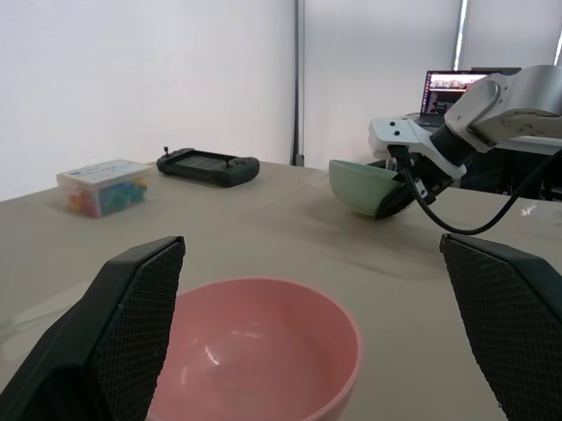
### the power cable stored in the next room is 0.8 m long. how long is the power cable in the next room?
it's 0.8 m long.

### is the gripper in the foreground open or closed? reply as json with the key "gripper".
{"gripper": "open"}

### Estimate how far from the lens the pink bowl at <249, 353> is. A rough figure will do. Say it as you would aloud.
eleven inches

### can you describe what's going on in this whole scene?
a pair of black gripper fingers is in the foreground, with a pink bowl on the table between them. farther back there's a clear box of colorful items, a black handheld controller and a pale green bowl next to another robot arm. behind the table are white walls or panels, and a lit screen is at the upper right.

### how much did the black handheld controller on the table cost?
i can't tell its price from the photo.

